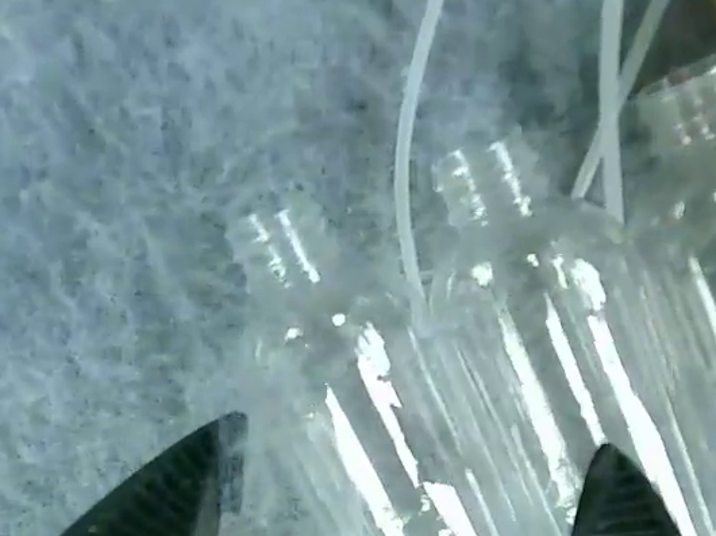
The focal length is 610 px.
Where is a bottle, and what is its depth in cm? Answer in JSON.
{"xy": [342, 417], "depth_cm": 13.9}
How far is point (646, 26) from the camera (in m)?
0.127
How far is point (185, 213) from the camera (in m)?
0.134
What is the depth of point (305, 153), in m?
0.132
